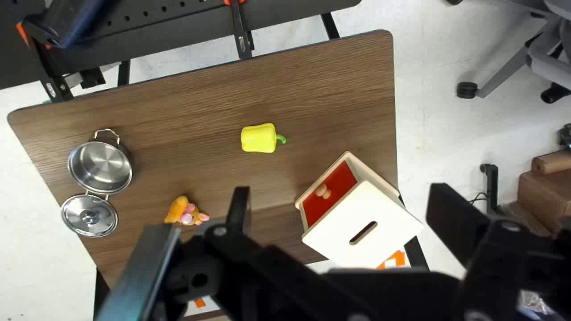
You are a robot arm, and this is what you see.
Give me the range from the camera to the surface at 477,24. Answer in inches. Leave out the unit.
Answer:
47.7
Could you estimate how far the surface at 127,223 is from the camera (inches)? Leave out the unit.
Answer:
24.9
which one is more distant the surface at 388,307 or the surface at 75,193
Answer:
surface at 75,193
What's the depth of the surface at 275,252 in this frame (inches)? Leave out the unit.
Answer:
3.7
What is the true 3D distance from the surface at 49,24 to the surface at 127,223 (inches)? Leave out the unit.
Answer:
14.3
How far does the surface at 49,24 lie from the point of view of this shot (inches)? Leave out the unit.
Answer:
16.9
